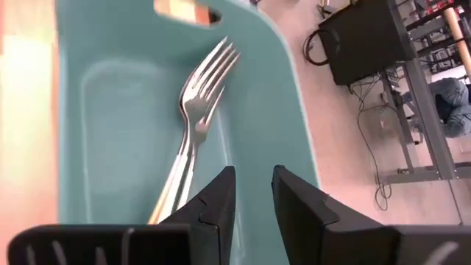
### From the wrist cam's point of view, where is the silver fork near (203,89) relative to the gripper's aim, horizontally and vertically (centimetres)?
3.5 cm to the left; 2.3 cm up

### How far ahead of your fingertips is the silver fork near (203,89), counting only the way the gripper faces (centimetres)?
9.1 cm

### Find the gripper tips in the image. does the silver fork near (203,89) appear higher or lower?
higher

